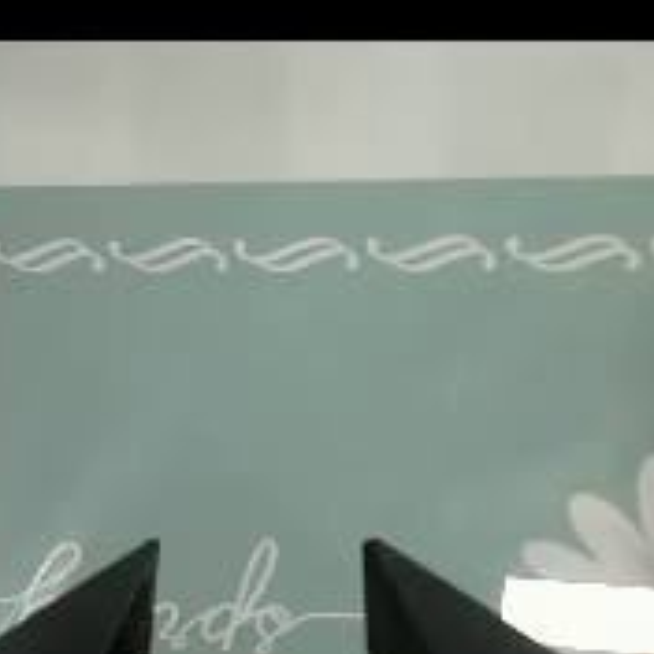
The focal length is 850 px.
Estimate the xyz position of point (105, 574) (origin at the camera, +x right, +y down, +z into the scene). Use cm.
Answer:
(-4.4, 4.9, 16.4)

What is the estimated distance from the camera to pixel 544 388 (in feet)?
0.82

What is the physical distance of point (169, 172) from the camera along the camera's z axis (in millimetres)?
237

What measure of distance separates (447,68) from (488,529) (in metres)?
0.14

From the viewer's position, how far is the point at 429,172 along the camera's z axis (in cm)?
23.2

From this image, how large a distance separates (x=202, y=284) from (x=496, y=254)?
8.2 cm

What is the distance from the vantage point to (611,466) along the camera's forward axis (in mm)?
254

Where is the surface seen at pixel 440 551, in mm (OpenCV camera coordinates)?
(36, 71, 267)

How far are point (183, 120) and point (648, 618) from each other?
0.20 m

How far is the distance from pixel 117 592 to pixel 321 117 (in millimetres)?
134

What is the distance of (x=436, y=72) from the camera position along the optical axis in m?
0.22

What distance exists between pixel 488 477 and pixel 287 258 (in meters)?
0.09

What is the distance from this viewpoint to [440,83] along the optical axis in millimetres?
224

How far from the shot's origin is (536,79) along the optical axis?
0.729 ft

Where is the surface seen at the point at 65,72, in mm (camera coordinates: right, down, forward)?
(-70, -68, 230)

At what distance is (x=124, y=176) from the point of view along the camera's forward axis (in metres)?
0.24

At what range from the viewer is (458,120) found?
8.94 inches

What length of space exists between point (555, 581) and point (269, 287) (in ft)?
0.42
